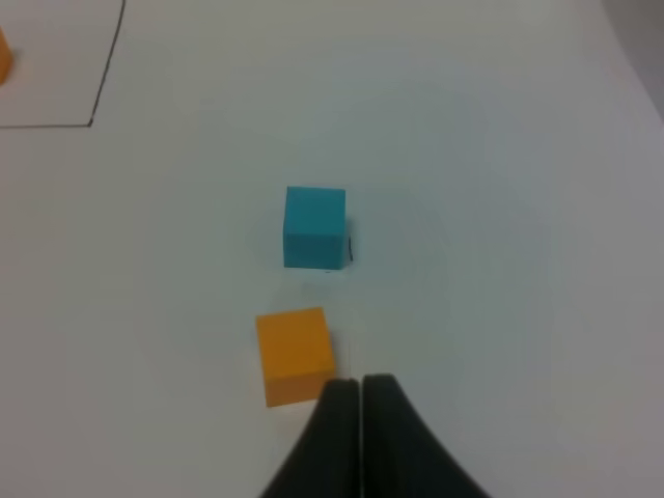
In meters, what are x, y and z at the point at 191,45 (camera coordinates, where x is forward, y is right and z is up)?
(0.581, -0.130, 0.187)

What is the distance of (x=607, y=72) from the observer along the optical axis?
0.594m

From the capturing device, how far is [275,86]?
55.5 cm

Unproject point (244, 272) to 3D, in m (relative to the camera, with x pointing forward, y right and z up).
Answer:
(0.439, -0.063, -0.015)

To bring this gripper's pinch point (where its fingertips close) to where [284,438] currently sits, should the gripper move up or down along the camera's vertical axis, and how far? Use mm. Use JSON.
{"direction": "down", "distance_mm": 80}

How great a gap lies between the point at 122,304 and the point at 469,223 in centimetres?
25.4

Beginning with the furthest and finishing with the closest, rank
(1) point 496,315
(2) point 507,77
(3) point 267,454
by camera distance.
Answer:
1. (2) point 507,77
2. (1) point 496,315
3. (3) point 267,454

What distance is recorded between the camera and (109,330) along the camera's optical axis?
1.334ft

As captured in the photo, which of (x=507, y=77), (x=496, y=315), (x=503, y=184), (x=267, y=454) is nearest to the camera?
(x=267, y=454)

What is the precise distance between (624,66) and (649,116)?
6.9 centimetres

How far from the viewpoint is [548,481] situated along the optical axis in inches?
14.39

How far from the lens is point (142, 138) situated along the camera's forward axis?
509 millimetres

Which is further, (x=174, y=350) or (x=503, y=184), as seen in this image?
(x=503, y=184)

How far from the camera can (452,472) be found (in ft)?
0.276

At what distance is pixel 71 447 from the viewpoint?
0.361 m

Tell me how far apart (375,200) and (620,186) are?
19.8 cm

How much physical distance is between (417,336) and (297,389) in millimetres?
93

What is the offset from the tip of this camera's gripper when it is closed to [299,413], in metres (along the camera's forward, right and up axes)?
(0.260, -0.024, -0.068)

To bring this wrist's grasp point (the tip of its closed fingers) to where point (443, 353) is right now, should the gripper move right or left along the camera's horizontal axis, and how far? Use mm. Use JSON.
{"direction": "right", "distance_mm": 68}

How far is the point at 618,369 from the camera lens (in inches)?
16.15

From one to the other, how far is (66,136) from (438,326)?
0.325 meters

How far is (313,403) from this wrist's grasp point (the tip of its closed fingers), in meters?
0.272

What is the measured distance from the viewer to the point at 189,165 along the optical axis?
19.46 inches

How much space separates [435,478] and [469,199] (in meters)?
0.424

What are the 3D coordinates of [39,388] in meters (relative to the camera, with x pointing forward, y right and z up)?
(0.381, -0.176, -0.083)

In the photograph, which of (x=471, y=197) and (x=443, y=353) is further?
(x=471, y=197)

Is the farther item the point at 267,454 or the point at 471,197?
the point at 471,197
